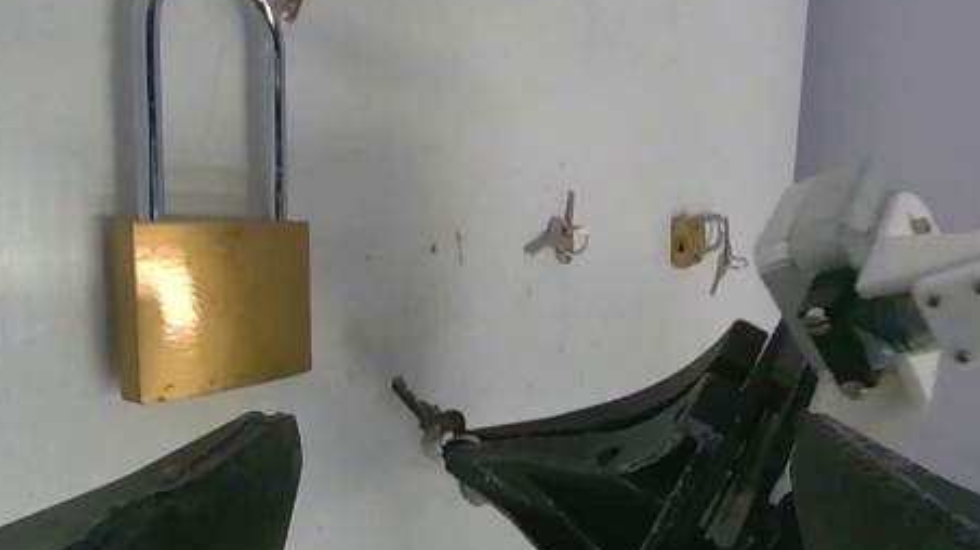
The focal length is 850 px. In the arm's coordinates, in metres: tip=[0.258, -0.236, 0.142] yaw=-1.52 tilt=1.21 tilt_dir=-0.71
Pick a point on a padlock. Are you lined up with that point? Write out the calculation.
Padlock: pixel (215, 295)
Going straight down, the gripper lands at: (135, 371)
Gap right in the image ~ 0.021 m
Gap up in the image ~ 0.017 m
Image right, in the arm's axes = (cos(yaw), sin(yaw)) = (cos(-1.52), sin(-1.52)) = (0.051, -0.999)
Image up, in the arm's axes = (-sin(yaw), cos(yaw)) = (0.999, 0.051)
Move = gap right * image right + gap up * image up = 0.021 * (0.051, -0.999) + 0.017 * (0.999, 0.051) = (0.018, -0.020) m
Goal = tip + move = (0.258, -0.236) + (0.018, -0.020) = (0.276, -0.256) m
Length of the move = sqrt(0.018**2 + (-0.020)**2) = 0.027 m
Lined up (within 0.02 m)? 0.027 >= 0.02, so no
